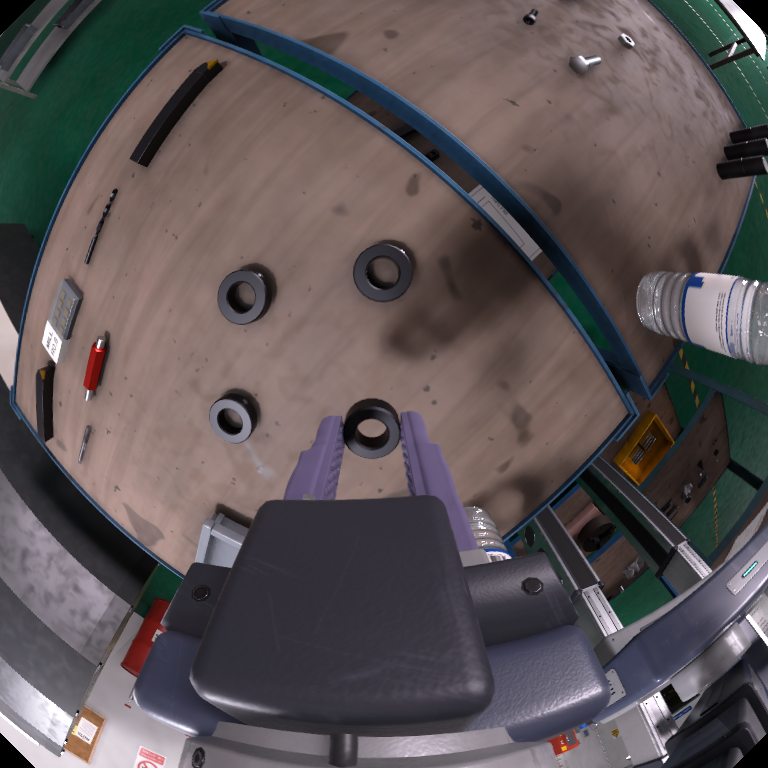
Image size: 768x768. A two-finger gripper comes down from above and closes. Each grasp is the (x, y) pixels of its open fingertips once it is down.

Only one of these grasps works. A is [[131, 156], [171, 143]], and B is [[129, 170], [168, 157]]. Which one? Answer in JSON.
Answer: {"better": "A", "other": "slips"}

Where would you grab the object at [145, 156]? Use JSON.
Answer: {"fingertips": [[159, 107], [188, 126]]}

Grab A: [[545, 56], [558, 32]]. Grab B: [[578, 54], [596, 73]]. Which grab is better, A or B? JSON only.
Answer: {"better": "B", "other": "misses"}

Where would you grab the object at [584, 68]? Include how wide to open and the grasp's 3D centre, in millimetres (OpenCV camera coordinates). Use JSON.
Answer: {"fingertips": [[575, 52], [594, 76]], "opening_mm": 33, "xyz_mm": [205, -325, 145]}

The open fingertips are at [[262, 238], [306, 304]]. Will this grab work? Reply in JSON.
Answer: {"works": false, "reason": "misses"}

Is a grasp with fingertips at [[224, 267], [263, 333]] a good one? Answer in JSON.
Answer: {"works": true}

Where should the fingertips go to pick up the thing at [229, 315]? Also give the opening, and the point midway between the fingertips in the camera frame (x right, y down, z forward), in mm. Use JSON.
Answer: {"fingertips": [[245, 255], [250, 337]], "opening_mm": 64, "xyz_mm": [-105, -67, 219]}

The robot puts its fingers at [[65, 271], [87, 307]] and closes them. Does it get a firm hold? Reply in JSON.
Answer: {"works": false, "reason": "off_balance"}

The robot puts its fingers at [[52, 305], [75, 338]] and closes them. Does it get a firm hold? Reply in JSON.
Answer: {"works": true}

